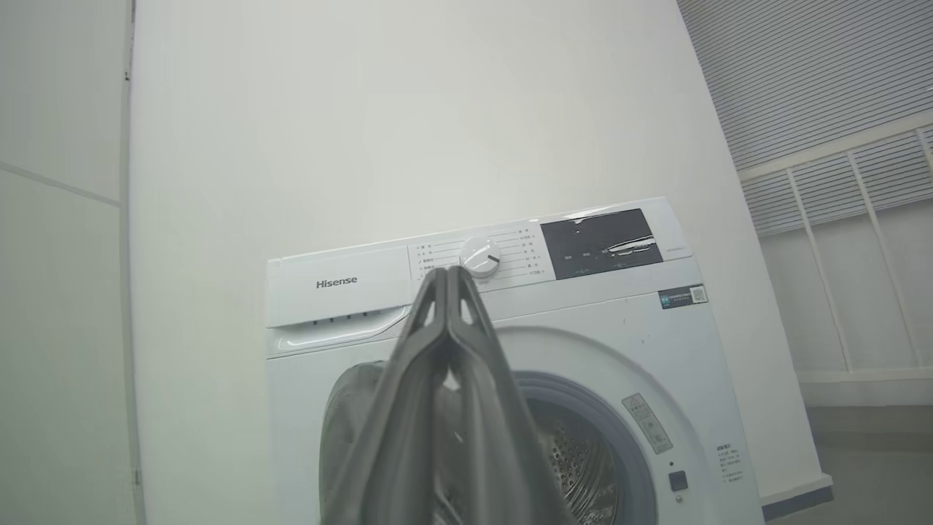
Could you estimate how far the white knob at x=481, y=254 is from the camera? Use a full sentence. The estimated depth of the white knob at x=481, y=254 from the camera is 49 cm.
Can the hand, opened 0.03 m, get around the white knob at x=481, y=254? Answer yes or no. no
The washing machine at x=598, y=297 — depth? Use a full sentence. Relative to the camera, the washing machine at x=598, y=297 sits at a depth of 48 cm.
